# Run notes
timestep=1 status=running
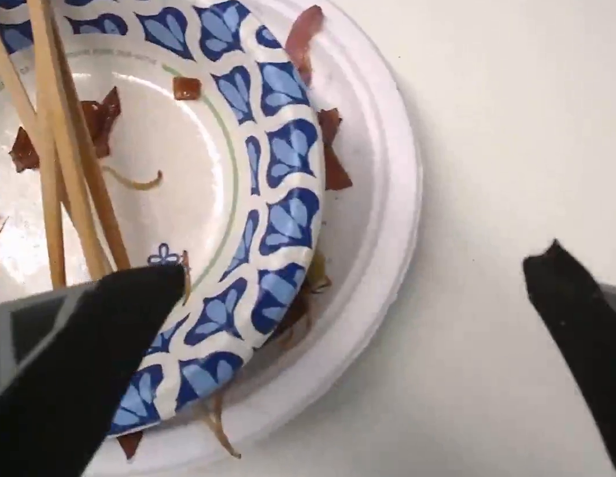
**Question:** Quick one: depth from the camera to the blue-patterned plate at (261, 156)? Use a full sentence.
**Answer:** From where the picture was taken, the blue-patterned plate at (261, 156) is about 22.7 centimetres away.

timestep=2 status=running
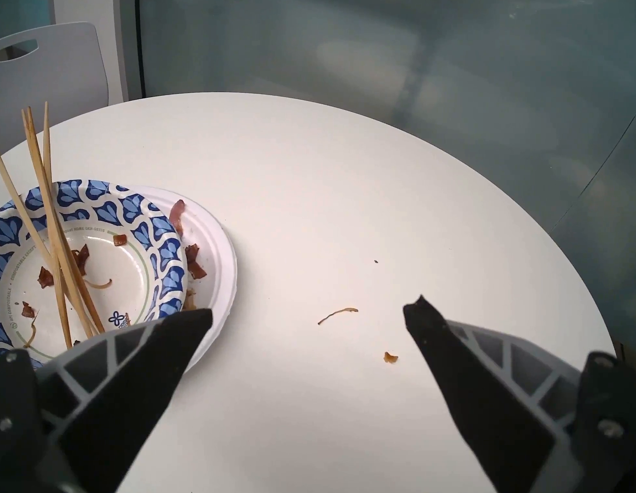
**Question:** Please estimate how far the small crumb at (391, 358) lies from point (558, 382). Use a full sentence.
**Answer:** The distance from the small crumb at (391, 358) to point (558, 382) is 24.8 centimetres.

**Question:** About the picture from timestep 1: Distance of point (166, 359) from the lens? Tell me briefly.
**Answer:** The camera is separated from point (166, 359) by 20.5 centimetres.

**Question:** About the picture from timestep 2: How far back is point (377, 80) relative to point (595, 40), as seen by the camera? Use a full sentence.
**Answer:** The difference in camera distance, point (377, 80) minus point (595, 40), is 28.7 centimetres.

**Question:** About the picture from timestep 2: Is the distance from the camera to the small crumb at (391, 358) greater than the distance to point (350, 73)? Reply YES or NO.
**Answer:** NO

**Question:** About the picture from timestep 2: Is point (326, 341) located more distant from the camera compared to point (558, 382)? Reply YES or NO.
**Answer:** YES

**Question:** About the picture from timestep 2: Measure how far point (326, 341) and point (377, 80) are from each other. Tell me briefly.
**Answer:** The distance of point (326, 341) from point (377, 80) is about 68.7 centimetres.

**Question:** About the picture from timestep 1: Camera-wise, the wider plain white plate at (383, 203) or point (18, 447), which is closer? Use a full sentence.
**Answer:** When the wider plain white plate at (383, 203) and point (18, 447) are compared by distance to the camera, the closer is point (18, 447).

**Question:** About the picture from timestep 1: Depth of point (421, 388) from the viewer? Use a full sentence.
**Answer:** The estimated depth of point (421, 388) from the camera is 24.2 centimetres.

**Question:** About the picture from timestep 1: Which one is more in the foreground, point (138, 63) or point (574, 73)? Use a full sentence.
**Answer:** Of the two, point (138, 63) and point (574, 73), the one nearest the camera is point (138, 63).

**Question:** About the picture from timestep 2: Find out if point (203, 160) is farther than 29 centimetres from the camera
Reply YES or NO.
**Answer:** YES

